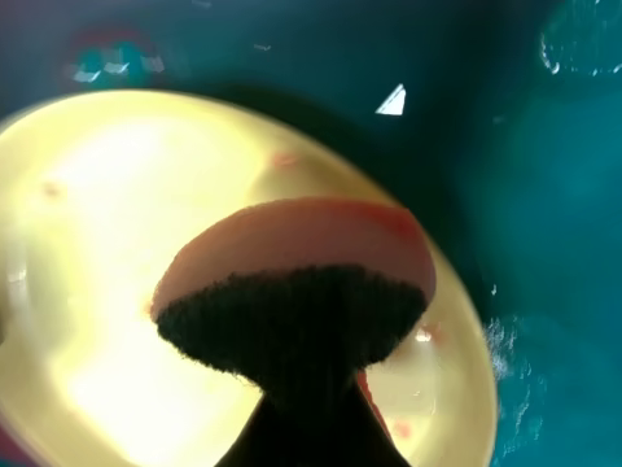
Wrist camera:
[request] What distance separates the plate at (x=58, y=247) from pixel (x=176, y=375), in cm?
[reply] Looks like 6.5 centimetres.
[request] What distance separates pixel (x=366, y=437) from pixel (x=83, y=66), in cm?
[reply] Looks like 13.5 centimetres.
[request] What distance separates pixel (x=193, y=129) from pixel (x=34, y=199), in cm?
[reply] Looks like 6.7 centimetres.
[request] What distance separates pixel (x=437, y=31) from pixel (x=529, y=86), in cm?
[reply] Looks like 2.6 centimetres.
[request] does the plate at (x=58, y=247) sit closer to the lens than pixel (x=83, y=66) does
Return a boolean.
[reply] false
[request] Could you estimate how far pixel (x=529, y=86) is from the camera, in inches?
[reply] Roughly 4.0 inches.
